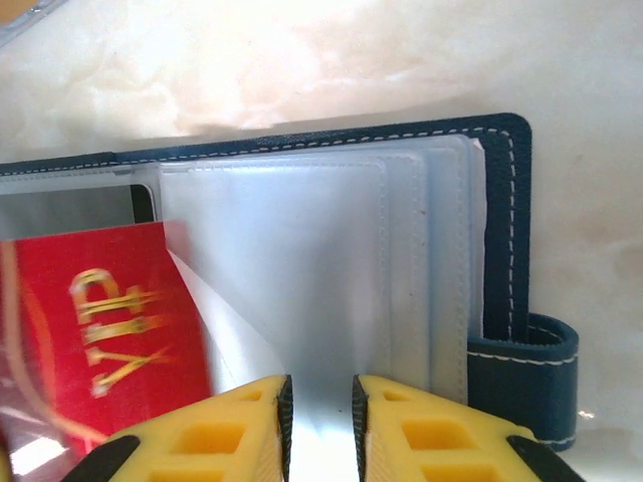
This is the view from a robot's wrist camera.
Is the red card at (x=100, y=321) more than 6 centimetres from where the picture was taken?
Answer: Yep
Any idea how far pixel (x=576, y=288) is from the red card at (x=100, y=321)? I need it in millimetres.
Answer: About 103 millimetres
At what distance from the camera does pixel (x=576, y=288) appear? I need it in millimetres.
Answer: About 81 millimetres
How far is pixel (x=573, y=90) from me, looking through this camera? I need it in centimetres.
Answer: About 7.5 centimetres
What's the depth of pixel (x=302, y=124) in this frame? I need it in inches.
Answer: About 3.7 inches
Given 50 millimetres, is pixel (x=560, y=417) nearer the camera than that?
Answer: Nope
